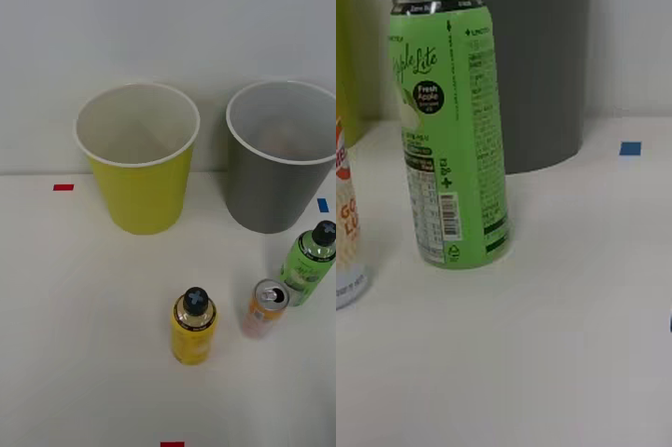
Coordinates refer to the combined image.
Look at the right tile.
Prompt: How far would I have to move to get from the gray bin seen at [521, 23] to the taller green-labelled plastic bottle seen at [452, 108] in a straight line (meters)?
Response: ~0.161 m

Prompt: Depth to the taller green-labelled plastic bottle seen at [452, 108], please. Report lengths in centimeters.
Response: ~31.5 cm

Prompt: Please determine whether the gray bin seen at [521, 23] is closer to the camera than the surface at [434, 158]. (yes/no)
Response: no

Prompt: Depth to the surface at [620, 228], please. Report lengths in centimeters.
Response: ~40.2 cm

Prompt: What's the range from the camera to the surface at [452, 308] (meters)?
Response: ~0.332 m

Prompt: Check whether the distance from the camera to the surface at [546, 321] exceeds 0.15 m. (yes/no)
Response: yes

